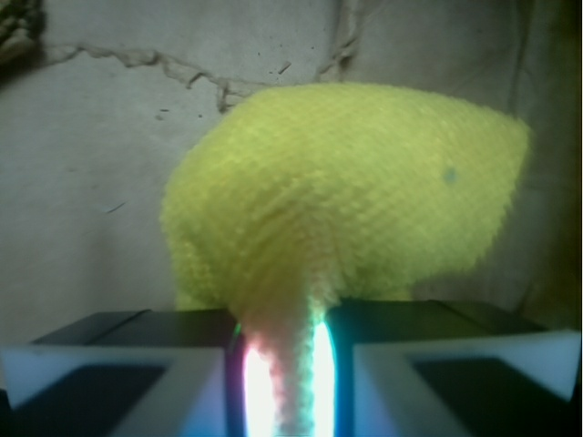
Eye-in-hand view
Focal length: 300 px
How far do you reckon the spot at pixel column 42, row 133 is from the spot at pixel column 574, row 98, in centimetres? Just the number. Answer: 13.4
Looking at this photo, what's the depth of the spot at pixel column 451, row 43, in centimetres? Just the number. Answer: 7.0
Please report the distance between the lens and the spot at pixel column 574, row 98. Give it in centimetres. Just the number. Answer: 6.8
Give me the depth of the spot at pixel column 119, row 255. Give it in centimetres. Just the number. Answer: 7.2
i need the depth for the spot at pixel column 565, row 89
Give it in centimetres. Just the number. Answer: 6.9
